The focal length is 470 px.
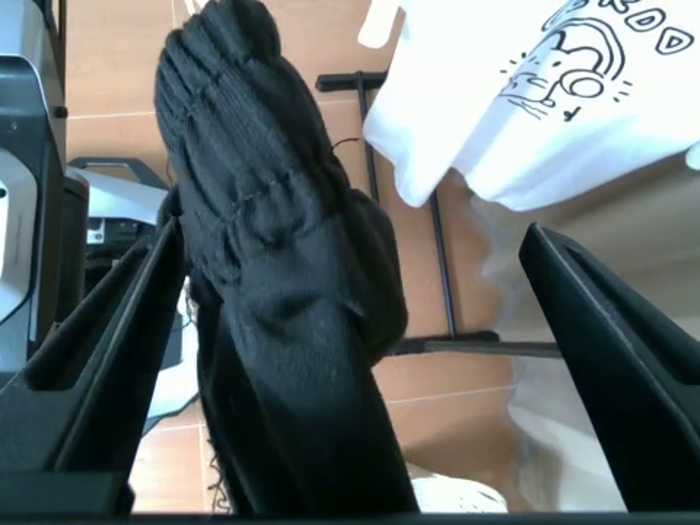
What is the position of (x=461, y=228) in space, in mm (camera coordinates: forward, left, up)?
(1338, -307, 96)

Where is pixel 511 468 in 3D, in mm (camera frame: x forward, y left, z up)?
(1279, -428, -553)

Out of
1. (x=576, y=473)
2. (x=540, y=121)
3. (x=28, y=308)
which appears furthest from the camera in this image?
(x=576, y=473)

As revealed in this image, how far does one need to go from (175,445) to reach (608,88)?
1.111m

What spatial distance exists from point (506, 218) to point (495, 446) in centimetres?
61.7

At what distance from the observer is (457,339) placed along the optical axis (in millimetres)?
1286

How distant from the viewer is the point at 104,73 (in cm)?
122.1

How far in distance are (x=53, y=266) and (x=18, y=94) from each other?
0.140m

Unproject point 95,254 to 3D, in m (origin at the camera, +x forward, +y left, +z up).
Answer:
(0.981, 0.556, 0.018)

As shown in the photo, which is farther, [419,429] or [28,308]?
[419,429]

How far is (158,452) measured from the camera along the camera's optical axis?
3.537ft

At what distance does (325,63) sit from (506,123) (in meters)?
0.688

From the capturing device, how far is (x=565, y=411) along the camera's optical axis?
1120 mm

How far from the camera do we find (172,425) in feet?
3.588

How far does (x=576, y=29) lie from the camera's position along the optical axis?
593 millimetres

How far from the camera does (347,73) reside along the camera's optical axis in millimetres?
1345

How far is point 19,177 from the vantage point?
341 millimetres

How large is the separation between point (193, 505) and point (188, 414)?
0.694 feet

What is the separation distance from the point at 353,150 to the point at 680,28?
86.8cm

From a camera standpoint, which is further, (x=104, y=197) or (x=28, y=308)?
(x=104, y=197)

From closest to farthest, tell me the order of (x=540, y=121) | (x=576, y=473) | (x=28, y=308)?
(x=28, y=308), (x=540, y=121), (x=576, y=473)

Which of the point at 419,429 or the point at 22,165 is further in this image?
the point at 419,429

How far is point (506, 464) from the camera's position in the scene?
1.278 meters
